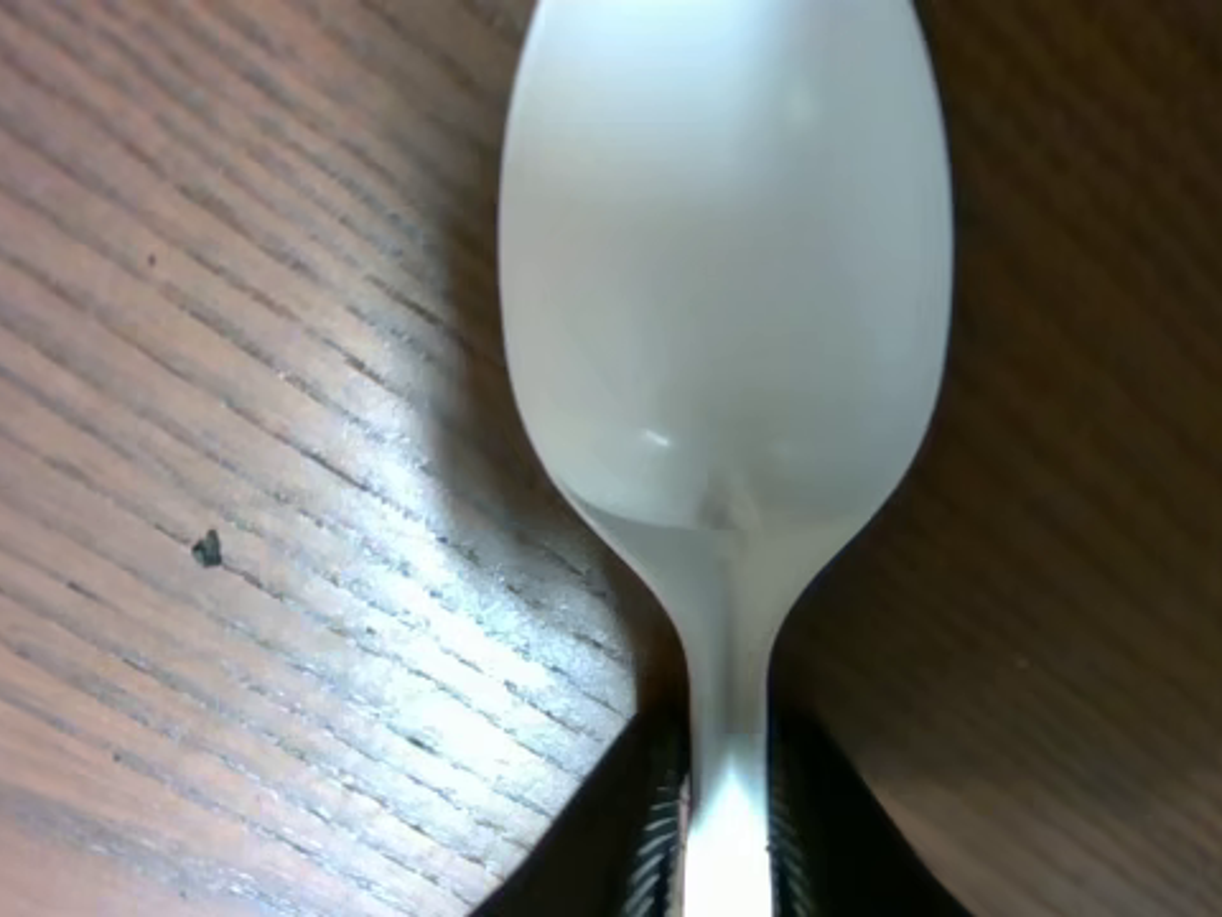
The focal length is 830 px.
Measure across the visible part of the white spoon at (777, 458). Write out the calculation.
Physical size ~ 3.3 cm
Edge pixels: (543, 458), (910, 458)
Size in pixels = 910 - 543 = 367 px
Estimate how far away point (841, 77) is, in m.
0.062
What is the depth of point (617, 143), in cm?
6.4
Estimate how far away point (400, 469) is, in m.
0.080
